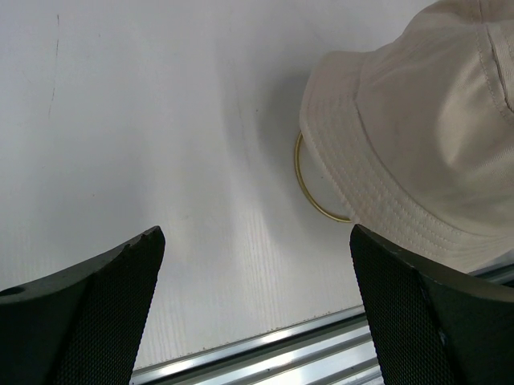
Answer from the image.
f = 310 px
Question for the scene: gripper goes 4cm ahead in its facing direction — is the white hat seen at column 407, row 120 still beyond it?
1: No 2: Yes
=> 2
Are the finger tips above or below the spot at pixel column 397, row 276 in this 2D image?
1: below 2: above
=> 2
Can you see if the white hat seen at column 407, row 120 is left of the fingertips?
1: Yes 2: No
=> 2
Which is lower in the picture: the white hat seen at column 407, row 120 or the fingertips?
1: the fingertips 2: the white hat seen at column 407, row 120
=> 1
